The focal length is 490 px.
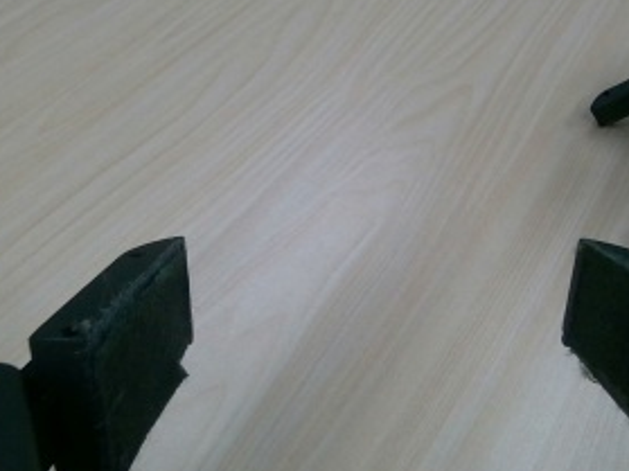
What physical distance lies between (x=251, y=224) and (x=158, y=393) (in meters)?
0.19

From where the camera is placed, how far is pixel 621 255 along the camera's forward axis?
0.263ft

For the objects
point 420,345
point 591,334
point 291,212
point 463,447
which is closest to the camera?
point 591,334

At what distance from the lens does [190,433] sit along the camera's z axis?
0.21m

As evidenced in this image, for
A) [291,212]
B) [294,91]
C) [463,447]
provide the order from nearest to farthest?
[463,447] < [291,212] < [294,91]

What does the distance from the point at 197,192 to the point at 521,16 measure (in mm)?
276

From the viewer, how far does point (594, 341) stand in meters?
0.09

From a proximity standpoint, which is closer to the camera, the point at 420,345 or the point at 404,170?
the point at 420,345

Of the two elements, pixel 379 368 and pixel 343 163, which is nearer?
pixel 379 368

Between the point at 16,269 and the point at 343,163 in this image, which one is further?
the point at 343,163

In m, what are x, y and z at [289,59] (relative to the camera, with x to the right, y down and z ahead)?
(-0.016, -0.118, 0.328)

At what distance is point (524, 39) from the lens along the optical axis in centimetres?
34.8

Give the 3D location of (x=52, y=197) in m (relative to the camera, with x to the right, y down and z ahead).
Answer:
(-0.141, -0.021, 0.270)

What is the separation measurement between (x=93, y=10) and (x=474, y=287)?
0.32 metres

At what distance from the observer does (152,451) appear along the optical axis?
20.9 centimetres

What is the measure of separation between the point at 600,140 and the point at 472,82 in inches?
3.55

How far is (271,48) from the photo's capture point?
0.33 m

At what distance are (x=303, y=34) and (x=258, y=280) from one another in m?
0.19

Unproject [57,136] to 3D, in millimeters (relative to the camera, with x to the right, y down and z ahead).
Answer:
(-149, -58, 290)

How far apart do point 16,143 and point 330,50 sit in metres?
0.20

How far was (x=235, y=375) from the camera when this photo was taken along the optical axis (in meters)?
0.23

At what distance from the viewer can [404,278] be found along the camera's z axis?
0.822 ft

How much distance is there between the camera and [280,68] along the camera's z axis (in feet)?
1.06
